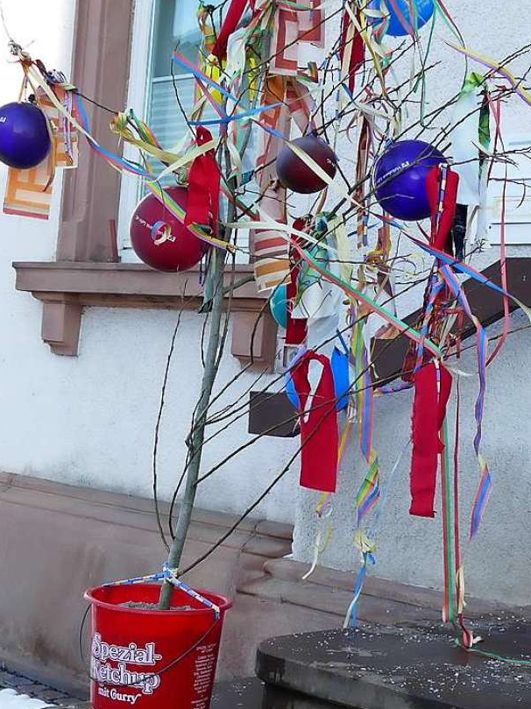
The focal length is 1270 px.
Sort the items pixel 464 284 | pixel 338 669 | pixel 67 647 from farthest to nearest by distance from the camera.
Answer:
pixel 67 647
pixel 464 284
pixel 338 669

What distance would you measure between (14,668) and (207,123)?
295 centimetres

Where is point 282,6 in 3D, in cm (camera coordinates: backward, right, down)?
(-277, 4, -77)

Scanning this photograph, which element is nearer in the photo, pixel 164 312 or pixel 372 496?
pixel 372 496

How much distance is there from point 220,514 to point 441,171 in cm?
208

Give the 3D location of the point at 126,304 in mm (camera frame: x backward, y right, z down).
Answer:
(-4865, -534, -192)

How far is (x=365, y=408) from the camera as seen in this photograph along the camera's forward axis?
119 inches

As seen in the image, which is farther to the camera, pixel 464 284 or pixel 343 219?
pixel 464 284

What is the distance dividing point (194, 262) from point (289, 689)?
3.17ft

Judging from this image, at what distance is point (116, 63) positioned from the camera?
5.19 metres

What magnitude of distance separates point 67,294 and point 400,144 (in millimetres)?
2558

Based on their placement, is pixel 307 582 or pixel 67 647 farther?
pixel 67 647

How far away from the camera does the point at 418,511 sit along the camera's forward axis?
8.38 feet

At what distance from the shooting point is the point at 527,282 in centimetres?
328

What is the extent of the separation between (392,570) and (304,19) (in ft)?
5.40

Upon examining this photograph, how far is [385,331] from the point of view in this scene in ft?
10.3

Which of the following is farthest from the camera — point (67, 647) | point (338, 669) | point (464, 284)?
point (67, 647)

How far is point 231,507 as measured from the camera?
445cm

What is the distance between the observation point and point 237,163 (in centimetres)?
266

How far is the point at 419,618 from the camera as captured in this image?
11.3ft

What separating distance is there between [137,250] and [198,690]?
3.22ft

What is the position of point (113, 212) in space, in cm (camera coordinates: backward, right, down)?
(-518, -62, -58)

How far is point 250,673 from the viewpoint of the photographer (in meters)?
3.89
